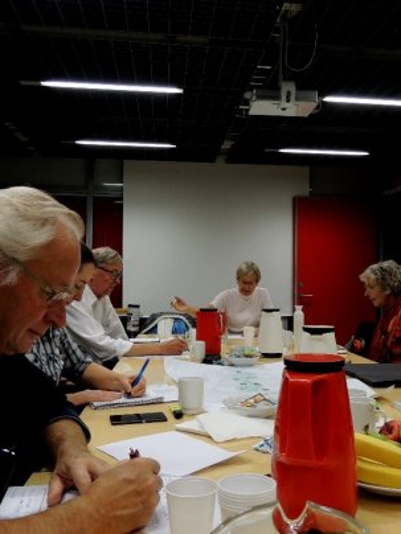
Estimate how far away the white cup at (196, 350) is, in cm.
243.0
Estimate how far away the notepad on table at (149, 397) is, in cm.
171.6
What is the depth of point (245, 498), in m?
0.814
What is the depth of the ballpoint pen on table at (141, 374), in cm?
184.7
